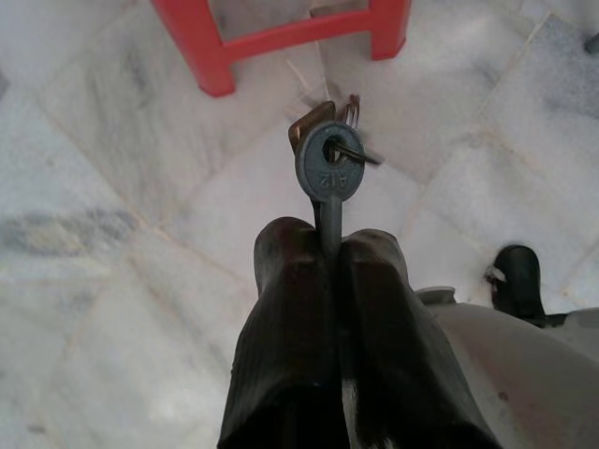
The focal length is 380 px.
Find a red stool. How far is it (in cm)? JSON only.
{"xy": [188, 21], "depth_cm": 42.5}
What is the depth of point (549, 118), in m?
0.601
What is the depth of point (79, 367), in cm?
68.5
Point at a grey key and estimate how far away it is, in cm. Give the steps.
Location: (329, 175)
Edges: (329, 122), (329, 267)
Apparent span = 267 - 122 = 145 px
Real span ≈ 3.2 cm
Depth = focal length * real span / apparent span = 380 * 3.2 / 145 = 8.4 cm
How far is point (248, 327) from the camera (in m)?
0.072
